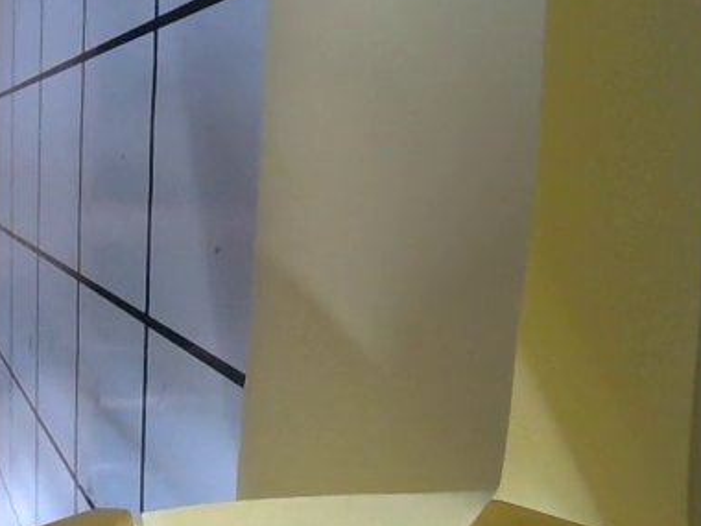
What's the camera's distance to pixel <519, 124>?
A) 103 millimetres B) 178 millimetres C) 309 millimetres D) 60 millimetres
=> A) 103 millimetres
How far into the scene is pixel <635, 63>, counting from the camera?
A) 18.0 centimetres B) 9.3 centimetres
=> B) 9.3 centimetres
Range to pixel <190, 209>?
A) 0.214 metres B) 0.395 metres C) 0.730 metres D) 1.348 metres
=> A) 0.214 metres
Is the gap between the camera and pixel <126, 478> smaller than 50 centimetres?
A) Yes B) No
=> A) Yes
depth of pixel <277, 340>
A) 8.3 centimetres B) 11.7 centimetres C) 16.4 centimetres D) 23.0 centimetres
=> C) 16.4 centimetres
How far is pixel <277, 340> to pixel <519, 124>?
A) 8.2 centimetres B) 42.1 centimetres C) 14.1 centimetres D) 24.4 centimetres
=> A) 8.2 centimetres
